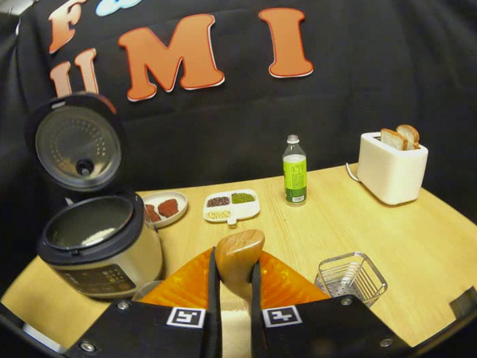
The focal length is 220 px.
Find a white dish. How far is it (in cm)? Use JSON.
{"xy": [242, 210], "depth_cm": 56.8}
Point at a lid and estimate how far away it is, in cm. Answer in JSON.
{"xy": [76, 140], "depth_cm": 36.4}
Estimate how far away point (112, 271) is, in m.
0.25
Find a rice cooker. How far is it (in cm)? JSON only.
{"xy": [97, 245], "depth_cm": 26.1}
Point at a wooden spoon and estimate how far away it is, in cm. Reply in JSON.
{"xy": [239, 247], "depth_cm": 10.6}
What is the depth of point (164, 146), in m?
0.79
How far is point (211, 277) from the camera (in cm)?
9.3
